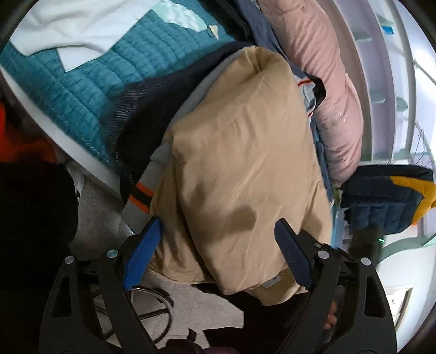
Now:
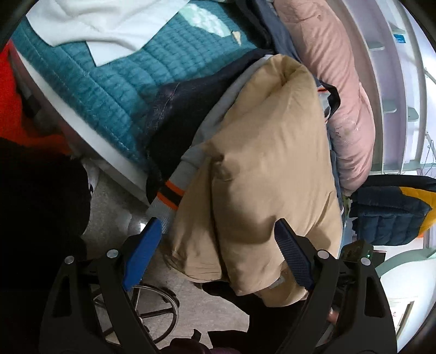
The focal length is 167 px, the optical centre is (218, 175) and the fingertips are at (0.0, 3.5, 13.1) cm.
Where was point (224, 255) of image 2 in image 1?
[201, 254]
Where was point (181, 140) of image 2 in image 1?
[149, 139]
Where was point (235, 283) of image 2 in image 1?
[219, 282]
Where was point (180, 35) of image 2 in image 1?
[152, 33]
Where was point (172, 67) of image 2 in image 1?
[140, 66]
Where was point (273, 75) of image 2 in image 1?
[247, 65]
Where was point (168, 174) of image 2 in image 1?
[138, 175]
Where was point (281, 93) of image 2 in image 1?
[252, 81]
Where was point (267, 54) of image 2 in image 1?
[245, 46]
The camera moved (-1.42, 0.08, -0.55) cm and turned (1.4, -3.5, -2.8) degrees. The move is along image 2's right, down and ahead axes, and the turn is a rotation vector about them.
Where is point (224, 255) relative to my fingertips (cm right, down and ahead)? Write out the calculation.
In image 1: (201, 254)
Lens distortion: too large to triangulate
Depth ≈ 11.5 cm
Right of the camera ≈ 0.4 cm
Down from the camera ≈ 5.9 cm
Offset = (right, down, depth) - fingertips = (0.4, 5.9, 11.5) - (0.0, 3.5, 13.1) = (0.4, 2.4, -1.6) cm
Between the fingers? no
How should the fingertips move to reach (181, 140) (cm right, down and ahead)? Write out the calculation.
In image 1: (149, 139)
Lens distortion: too large to triangulate
Depth ≈ 11.7 cm
Right of the camera ≈ -2.7 cm
Down from the camera ≈ -2.6 cm
Offset = (right, down, depth) - fingertips = (-2.7, -2.6, 11.7) - (0.0, 3.5, 13.1) = (-2.7, -6.1, -1.4) cm
Between the fingers? no
